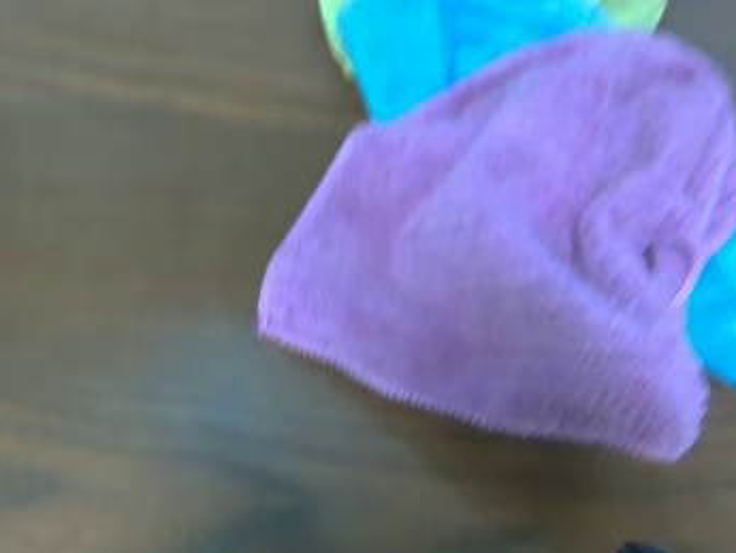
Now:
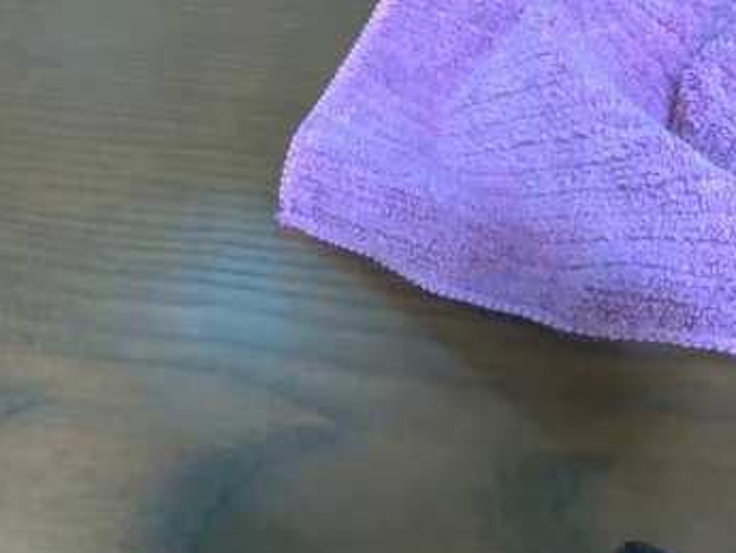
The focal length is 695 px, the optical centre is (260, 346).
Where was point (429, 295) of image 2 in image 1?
[381, 396]
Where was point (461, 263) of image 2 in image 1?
[407, 370]
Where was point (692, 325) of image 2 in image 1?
[586, 423]
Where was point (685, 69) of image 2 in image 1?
[582, 214]
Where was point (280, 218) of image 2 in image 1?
[259, 329]
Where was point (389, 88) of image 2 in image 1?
[349, 222]
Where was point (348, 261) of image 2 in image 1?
[315, 366]
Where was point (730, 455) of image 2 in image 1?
[633, 528]
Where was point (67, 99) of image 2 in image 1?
[80, 226]
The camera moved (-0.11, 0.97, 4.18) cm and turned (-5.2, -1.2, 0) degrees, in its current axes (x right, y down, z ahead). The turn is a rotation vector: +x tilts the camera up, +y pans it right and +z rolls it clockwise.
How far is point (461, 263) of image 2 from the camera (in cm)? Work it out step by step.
Match in image 1: (407, 370)
Lens distortion: small
With the camera's turn undone = (407, 370) rotated by (5.2, 1.2, 0) degrees = (422, 307)
Shift in y = 307 - 263 = 44 px
Pixels from centre = 307 - 346 = -39 px
Depth = (focal length · move down - pixels from centre · move ahead) / shift = (695 · 0.97 - (-39) · 4.18) / 44 = (674.15 - (-163.02)) / 44 = 837.17 / 44 = 19.0 cm
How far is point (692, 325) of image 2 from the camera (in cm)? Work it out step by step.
Match in image 1: (586, 423)
Lens distortion: small
With the camera's turn undone = (586, 423) rotated by (5.2, 1.2, 0) degrees = (602, 360)
Shift in x = 602 - 692 = -90 px
Pixels from centre = 602 - 260 = 342 px
Depth = (focal length · move right - pixels from centre · move ahead) / shift = (695 · (-0.11) - 342 · 4.18) / (-90) = (-76.45 - 1429.56) / (-90) = -1506.01 / (-90) = 16.7 cm
